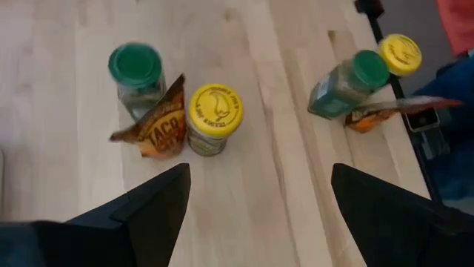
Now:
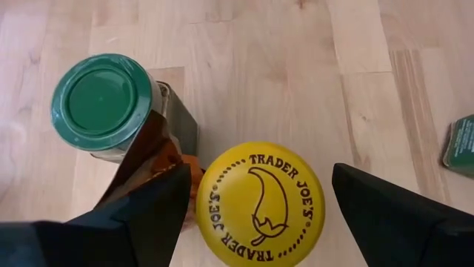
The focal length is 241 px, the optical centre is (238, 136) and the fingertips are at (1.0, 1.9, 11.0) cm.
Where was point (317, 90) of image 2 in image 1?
[240, 71]
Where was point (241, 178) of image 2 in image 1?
[207, 96]
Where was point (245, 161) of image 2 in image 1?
[208, 90]
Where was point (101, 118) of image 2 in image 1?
[136, 72]
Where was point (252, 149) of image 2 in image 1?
[211, 85]
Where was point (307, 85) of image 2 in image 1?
[234, 69]
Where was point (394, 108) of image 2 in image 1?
[284, 82]
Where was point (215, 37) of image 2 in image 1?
[173, 37]
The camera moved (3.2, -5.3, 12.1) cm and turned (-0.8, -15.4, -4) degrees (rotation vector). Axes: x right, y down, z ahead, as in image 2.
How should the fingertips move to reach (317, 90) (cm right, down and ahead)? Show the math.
Same point in image 1: (240, 71)
Lens distortion: small, but the parallax is too slight for a reliable depth
Depth ≈ 21.1 cm
Right of the camera = (x − centre x) × depth / focal length = (317 − 238) × 21.1 / 241 = 6.9 cm
Down from the camera = (y − centre y) × depth / focal length = (90 − 136) × 21.1 / 241 = -4.0 cm
Offset = (right, down, depth) − fingertips = (6.9, -4.0, 21.1) − (1.0, 1.9, 11.0) = (5.9, -5.9, 10.1) cm
Between the fingers? no
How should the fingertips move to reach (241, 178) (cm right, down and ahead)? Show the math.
Same point in image 1: (207, 96)
Lens distortion: small
With the camera's turn undone = (207, 96) rotated by (0.8, 15.4, 4) degrees = (275, 93)
Disparity in y = 93 − 178 = -85 px
Pixels from centre = 93 − 136 = -43 px
Depth = (focal length × move down − pixels from centre × move ahead) / disparity = (241 × (-5.3) − (-43) × 12.1) / (-85) = (-1277.3 − (-520.3)) / (-85) = -757 / (-85) = 8.9 cm
Right of the camera = (x − centre x) × depth / focal length = (241 − 238) × 8.9 / 241 = 0.1 cm
Down from the camera = (y − centre y) × depth / focal length = (178 − 136) × 8.9 / 241 = 1.6 cm
Offset = (right, down, depth) − fingertips = (0.1, 1.6, 8.9) − (1.0, 1.9, 11.0) = (-0.9, -0.3, -2.1) cm
Between the fingers? maybe
